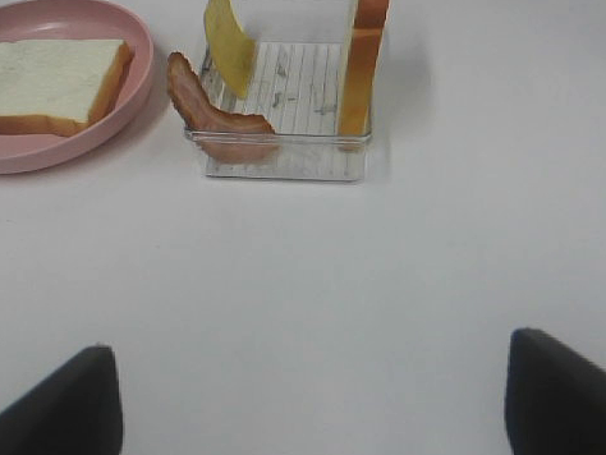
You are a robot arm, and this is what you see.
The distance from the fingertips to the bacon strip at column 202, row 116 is 0.351 m.
